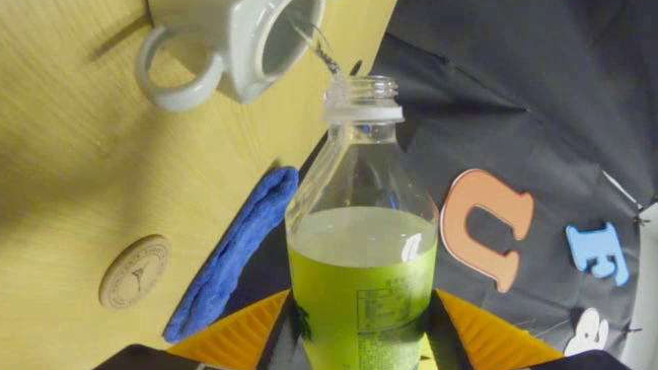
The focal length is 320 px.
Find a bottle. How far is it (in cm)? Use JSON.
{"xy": [360, 214], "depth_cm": 10.3}
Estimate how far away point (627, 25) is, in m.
0.773
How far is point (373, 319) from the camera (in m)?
0.100
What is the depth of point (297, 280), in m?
0.110
